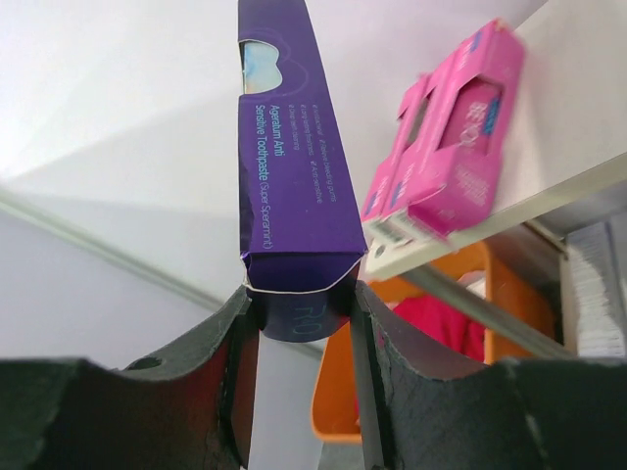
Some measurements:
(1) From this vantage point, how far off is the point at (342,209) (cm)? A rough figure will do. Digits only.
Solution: 12
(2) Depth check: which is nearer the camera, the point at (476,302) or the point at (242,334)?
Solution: point at (242,334)
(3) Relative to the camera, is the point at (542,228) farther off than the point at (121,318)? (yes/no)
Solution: no
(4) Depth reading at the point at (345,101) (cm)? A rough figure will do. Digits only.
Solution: 43
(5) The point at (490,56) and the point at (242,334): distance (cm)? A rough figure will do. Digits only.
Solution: 27
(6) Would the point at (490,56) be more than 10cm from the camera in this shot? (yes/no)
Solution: yes
